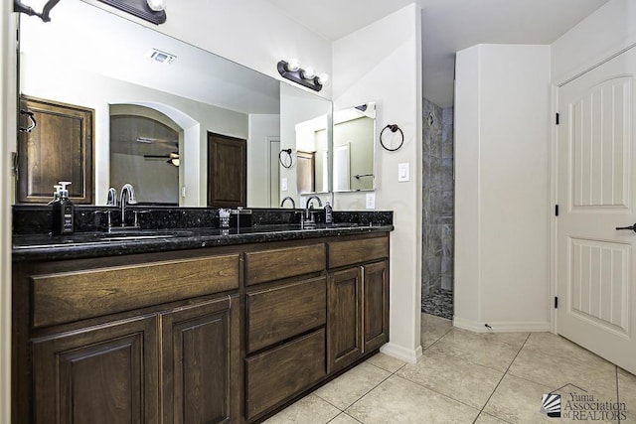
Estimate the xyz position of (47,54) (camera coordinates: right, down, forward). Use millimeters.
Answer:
(-1199, -700, 1371)

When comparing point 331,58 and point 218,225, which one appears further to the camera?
point 331,58

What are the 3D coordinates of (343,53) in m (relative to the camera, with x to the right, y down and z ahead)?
(0.21, -1.33, 2.60)

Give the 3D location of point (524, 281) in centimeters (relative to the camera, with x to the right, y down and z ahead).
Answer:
(182, 61, 273)

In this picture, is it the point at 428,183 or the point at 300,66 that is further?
the point at 428,183

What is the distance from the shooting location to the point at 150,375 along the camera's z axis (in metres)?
1.06

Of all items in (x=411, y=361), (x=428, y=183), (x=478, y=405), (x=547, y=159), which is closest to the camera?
(x=478, y=405)

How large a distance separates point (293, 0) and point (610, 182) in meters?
2.53

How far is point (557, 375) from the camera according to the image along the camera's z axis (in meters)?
1.94

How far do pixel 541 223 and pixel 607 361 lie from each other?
1.09 meters

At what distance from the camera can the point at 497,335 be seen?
2.62 meters

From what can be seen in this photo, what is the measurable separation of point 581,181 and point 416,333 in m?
1.73

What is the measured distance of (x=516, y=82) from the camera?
2.72 meters

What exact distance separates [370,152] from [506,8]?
139 centimetres

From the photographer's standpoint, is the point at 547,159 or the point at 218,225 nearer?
the point at 218,225

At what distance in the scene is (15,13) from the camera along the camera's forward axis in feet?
4.21

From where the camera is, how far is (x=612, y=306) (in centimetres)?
213

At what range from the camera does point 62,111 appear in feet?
4.64

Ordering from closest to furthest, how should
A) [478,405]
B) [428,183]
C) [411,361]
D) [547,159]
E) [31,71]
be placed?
[31,71], [478,405], [411,361], [547,159], [428,183]

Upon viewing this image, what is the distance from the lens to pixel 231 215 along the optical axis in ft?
6.57

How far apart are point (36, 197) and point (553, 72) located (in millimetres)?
3671

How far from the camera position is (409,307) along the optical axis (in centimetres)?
216

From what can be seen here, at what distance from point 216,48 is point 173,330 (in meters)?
1.64
